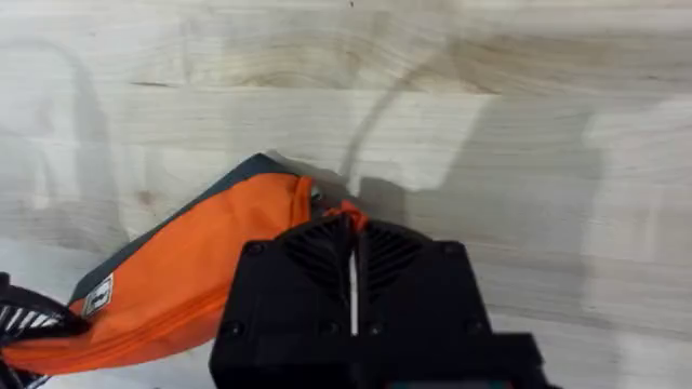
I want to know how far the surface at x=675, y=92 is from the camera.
~0.212 m
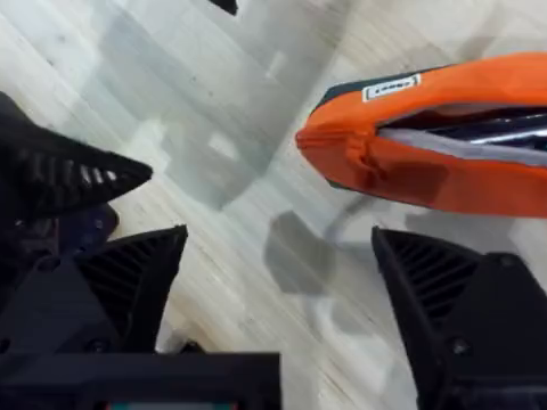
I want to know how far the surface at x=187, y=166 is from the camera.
~0.371 m
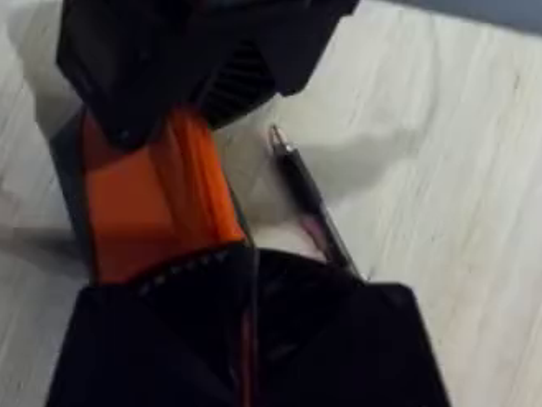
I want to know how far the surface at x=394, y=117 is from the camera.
~0.368 m
